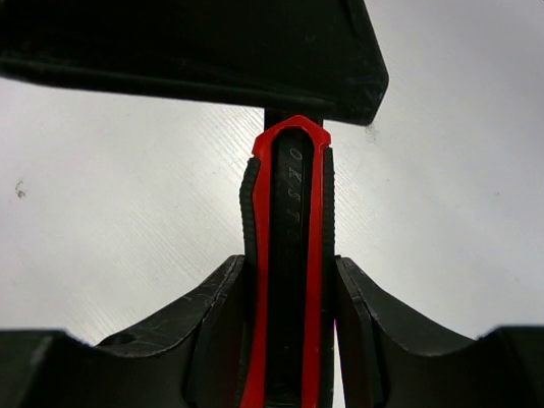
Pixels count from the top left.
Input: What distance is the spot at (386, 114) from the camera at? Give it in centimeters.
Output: Roughly 41.0 cm from the viewpoint.
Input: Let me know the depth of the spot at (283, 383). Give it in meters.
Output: Approximately 0.138 m.
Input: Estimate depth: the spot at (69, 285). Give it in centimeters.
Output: Maybe 38.0 cm.
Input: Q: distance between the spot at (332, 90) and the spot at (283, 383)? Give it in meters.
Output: It comes to 0.102 m.
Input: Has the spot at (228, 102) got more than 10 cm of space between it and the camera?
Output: No.
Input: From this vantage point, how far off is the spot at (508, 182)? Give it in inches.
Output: Around 15.3 in.
